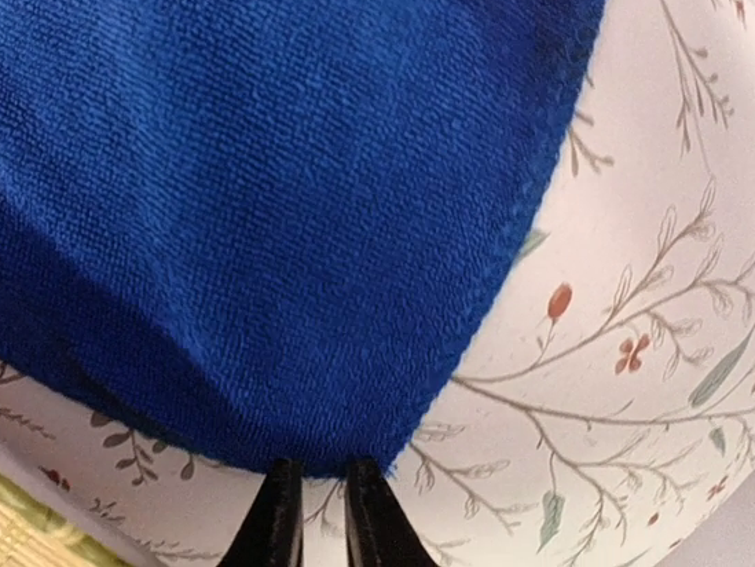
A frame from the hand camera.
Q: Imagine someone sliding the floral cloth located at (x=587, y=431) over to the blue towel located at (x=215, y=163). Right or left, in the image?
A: Left.
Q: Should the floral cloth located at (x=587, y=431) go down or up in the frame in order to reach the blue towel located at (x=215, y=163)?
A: Up.
